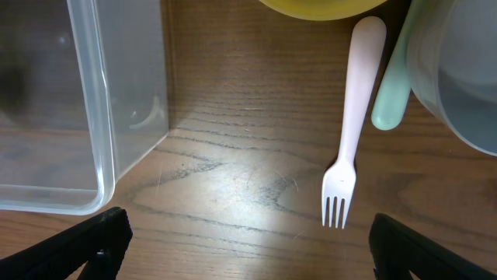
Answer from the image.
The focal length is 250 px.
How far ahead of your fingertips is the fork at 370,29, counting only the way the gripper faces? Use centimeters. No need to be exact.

11 cm

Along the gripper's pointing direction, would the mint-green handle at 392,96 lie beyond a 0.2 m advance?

no

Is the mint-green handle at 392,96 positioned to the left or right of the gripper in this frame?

right

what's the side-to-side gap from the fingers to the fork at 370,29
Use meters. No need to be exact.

0.08 m to the right

